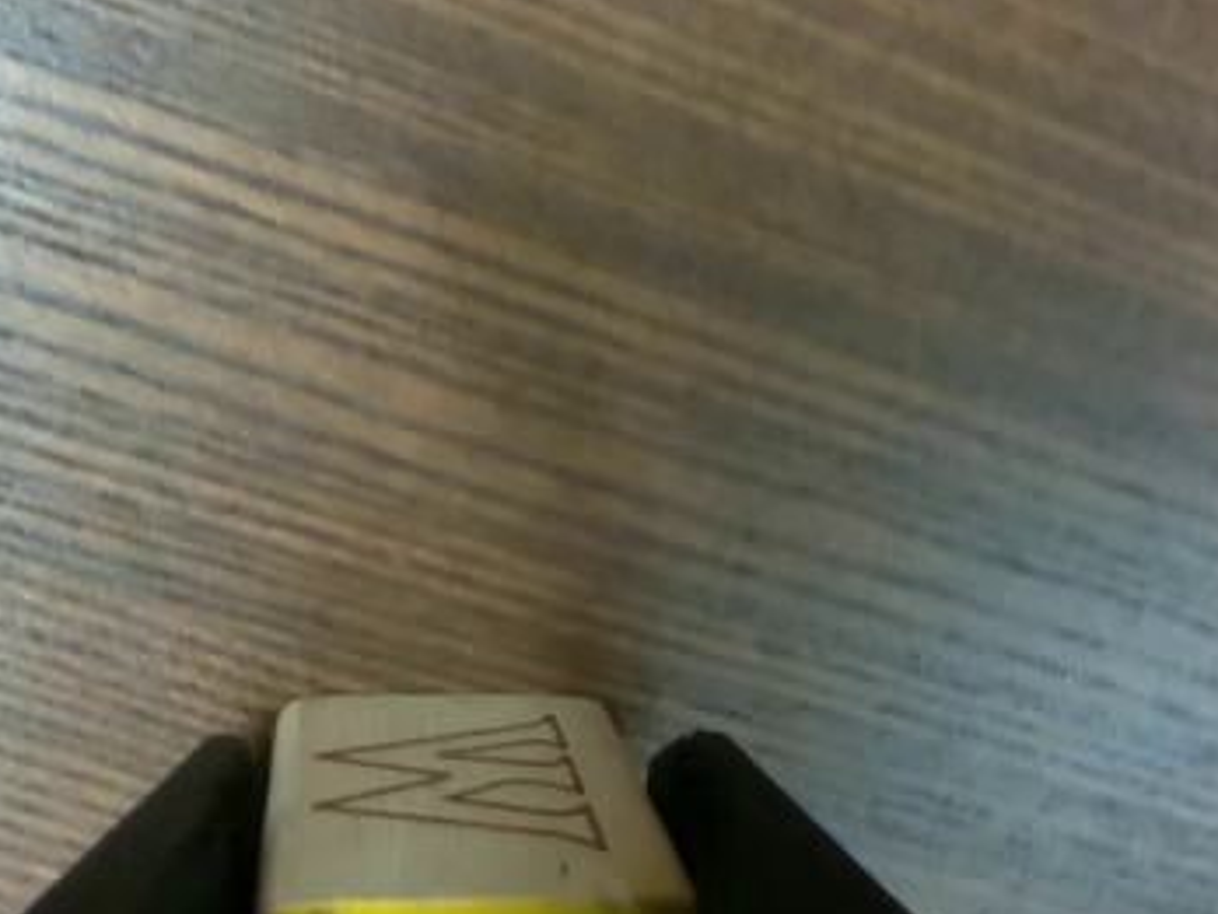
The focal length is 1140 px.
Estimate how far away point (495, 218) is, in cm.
9.8
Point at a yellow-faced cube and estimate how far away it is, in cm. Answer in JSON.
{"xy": [477, 880], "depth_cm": 7.3}
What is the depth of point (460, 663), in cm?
10.4
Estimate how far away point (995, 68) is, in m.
0.100
